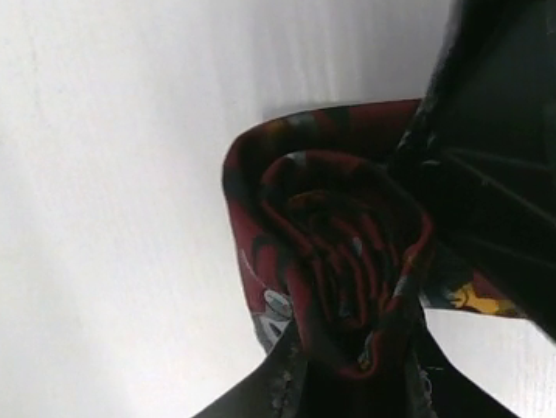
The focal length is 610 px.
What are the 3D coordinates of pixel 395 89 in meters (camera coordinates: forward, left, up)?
(0.169, -0.033, 0.033)

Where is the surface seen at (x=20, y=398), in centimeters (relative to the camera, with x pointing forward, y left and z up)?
(28.0, 11.3, -8.4)

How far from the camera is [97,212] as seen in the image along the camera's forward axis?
0.748 feet

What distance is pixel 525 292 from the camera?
10.9 cm

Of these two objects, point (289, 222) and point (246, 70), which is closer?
point (289, 222)

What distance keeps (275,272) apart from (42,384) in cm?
17.8

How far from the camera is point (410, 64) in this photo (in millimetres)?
165

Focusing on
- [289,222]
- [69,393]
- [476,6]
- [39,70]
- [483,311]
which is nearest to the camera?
[476,6]

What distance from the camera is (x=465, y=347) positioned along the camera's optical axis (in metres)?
0.19

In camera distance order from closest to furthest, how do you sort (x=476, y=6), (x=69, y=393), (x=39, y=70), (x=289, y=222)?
1. (x=476, y=6)
2. (x=289, y=222)
3. (x=39, y=70)
4. (x=69, y=393)

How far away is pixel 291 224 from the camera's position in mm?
143

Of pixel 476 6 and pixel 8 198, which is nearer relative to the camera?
pixel 476 6

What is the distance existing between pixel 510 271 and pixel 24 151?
0.595 feet

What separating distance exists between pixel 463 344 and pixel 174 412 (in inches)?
4.90

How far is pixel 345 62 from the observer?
0.17 m

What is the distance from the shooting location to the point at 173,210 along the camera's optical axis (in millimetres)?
214

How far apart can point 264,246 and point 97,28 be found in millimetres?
103

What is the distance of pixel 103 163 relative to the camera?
0.720 feet

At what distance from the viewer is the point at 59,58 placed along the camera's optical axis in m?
0.21

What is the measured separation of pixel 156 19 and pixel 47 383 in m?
0.17

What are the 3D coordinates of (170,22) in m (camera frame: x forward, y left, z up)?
(0.191, 0.031, 0.055)

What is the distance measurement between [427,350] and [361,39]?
0.301 feet
